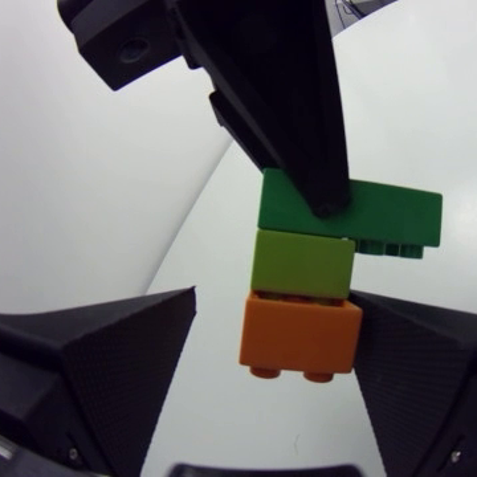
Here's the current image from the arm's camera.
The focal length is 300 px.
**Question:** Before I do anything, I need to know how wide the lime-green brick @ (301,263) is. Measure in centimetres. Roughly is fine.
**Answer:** about 2 centimeters

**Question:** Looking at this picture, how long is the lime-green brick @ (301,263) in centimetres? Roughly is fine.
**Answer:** about 3 centimeters

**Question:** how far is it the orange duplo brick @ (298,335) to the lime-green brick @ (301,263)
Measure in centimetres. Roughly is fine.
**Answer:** about 2 centimeters

